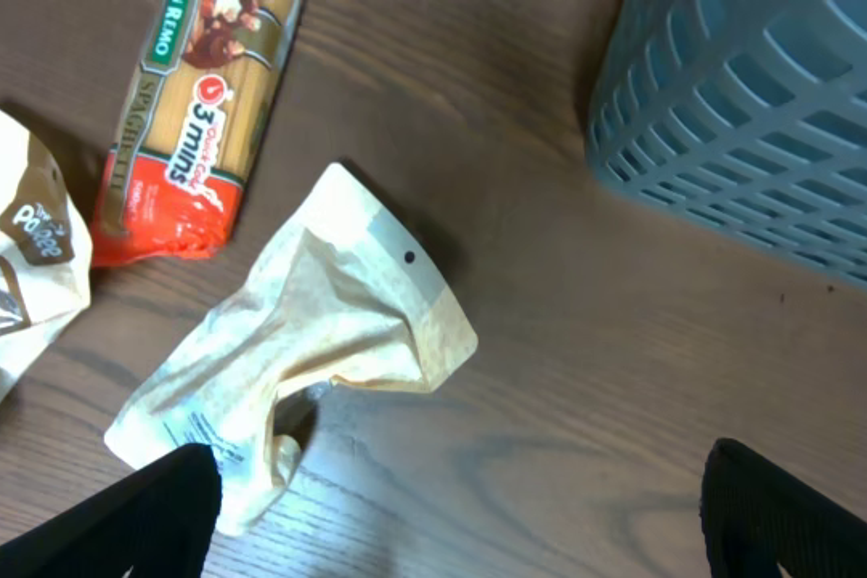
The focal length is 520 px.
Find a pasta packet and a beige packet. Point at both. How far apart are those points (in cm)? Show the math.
Pasta packet: pixel (206, 81), depth ≈ 31.2 cm
Beige packet: pixel (341, 315), depth ≈ 30.2 cm
Gap in the image plane ≈ 16.4 cm
Depth gap = 31.2 − 30.2 = 1.0 cm
Distance = √(gap in the image plane² + depth gap²) = √(16.4² + 1.0²) = 16.4 cm
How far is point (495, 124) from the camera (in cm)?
36.1
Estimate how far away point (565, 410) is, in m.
0.352
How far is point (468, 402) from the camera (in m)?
0.346
